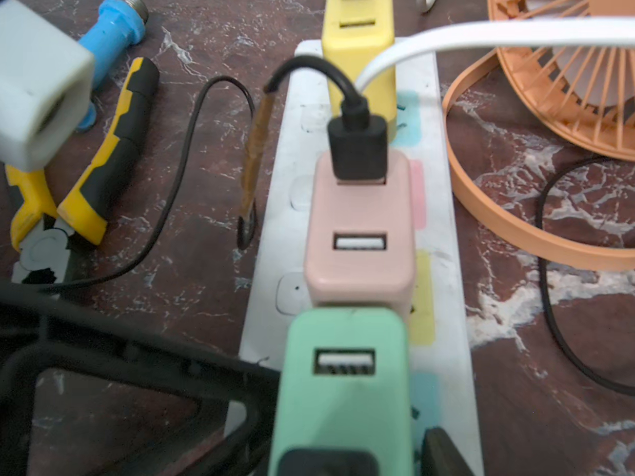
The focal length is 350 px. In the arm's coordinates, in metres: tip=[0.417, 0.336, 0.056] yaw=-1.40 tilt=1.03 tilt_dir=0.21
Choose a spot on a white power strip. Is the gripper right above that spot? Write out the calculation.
White power strip: pixel (448, 276)
Spot straight below the gripper: (361, 446)
Error right in the picture: about 0.030 m
Error up in the picture: about 0.051 m
Picture right, in the arm's axes = (cos(yaw), sin(yaw)) = (cos(-1.40), sin(-1.40)) = (0.170, -0.985)
Picture up, in the arm's axes = (-sin(yaw), cos(yaw)) = (0.985, 0.170)
Move = error right * picture right + error up * picture up = 0.030 * (0.170, -0.985) + 0.051 * (0.985, 0.170) = (0.055, -0.021) m
Goal = tip + move = (0.417, 0.336) + (0.055, -0.021) = (0.472, 0.315) m
Length of the move = sqrt(0.055^2 + (-0.021)^2) = 0.059 m
Lined up (within 0.02 m)? 0.059 >= 0.02, so no
